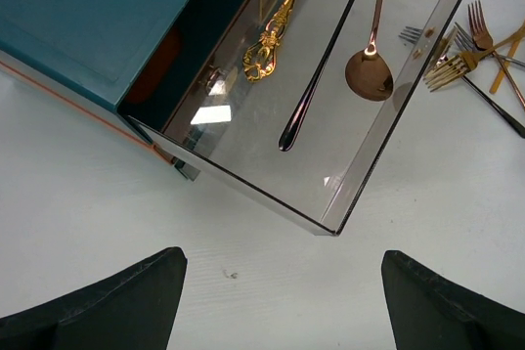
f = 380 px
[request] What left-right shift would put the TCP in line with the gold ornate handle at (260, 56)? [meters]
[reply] 0.023 left
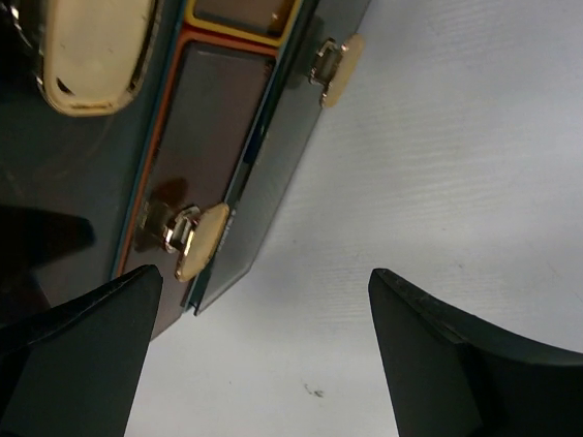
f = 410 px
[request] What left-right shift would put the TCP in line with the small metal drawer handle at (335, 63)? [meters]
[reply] 0.033 right
